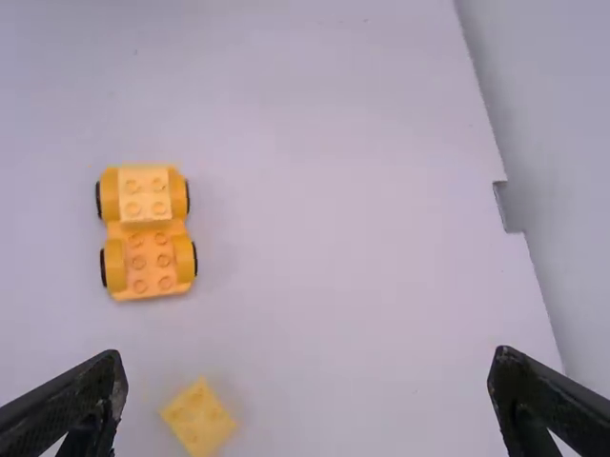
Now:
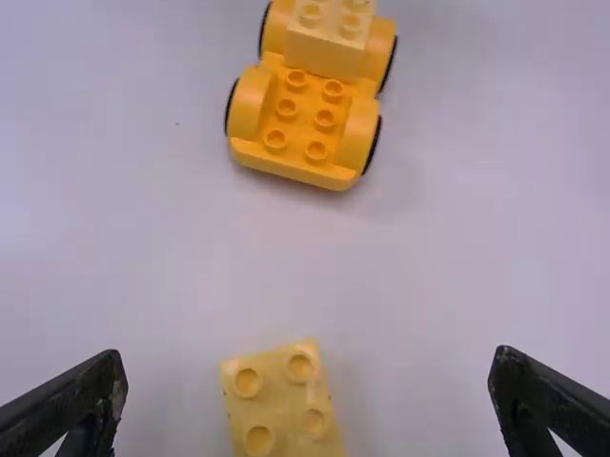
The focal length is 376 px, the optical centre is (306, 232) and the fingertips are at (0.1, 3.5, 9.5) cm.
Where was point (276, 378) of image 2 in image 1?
[189, 407]
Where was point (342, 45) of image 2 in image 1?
[158, 219]
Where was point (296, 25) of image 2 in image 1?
[127, 218]
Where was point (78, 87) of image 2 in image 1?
out of view
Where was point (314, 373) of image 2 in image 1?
[206, 398]
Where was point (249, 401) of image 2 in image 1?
[180, 423]
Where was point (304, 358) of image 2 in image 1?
[199, 394]
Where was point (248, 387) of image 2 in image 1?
[177, 417]
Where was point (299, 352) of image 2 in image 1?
[196, 391]
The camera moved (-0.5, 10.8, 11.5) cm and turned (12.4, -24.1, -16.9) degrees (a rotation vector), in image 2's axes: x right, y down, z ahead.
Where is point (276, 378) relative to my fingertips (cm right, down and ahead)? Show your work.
Match in image 1: (189, 407)
Lens distortion: small
Corrected for the turn = (189, 407) rotated by (-12.4, 24.1, 16.9) degrees = (285, 478)
Disparity in y = 478 − 378 = 100 px
Pixels from centre = 478 − 232 = 246 px
Depth = (focal length × move down − pixels from centre × move ahead) / disparity = (376 × 10.8 − 246 × 11.5) / 100 = (4060.8 − 2829) / 100 = 1231.8 / 100 = 12.3 cm
Right of the camera = (x − centre x) × depth / focal length = (276 − 306) × 12.3 / 376 = -1.0 cm
Down from the camera = (y − centre y) × depth / focal length = (378 − 232) × 12.3 / 376 = 4.8 cm
Offset = (right, down, depth) − fingertips = (-1.0, 4.8, 12.3) − (0.1, 3.5, 9.5) = (-1.1, 1.3, 2.8) cm
If I closed now, would that point be between the fingertips? no
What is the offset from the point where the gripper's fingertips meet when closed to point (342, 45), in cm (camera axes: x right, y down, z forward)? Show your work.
Match in image 1: (158, 219)
Lens distortion: small
Corrected for the turn = (158, 219) rotated by (-12.4, 24.1, 16.9) degrees = (319, 282)
Disparity in y = 282 − 45 = 237 px
Pixels from centre = 282 − 232 = 50 px
Depth = (focal length × move down − pixels from centre × move ahead) / disparity = (376 × 10.8 − 50 × 11.5) / 237 = (4060.8 − 575) / 237 = 3485.8 / 237 = 14.7 cm
Right of the camera = (x − centre x) × depth / focal length = (342 − 306) × 14.7 / 376 = 1.4 cm
Down from the camera = (y − centre y) × depth / focal length = (45 − 232) × 14.7 / 376 = -7.3 cm
Offset = (right, down, depth) − fingertips = (1.4, -7.3, 14.7) − (0.1, 3.5, 9.5) = (1.3, -10.8, 5.2) cm
If I closed now, would that point be between the fingertips? no
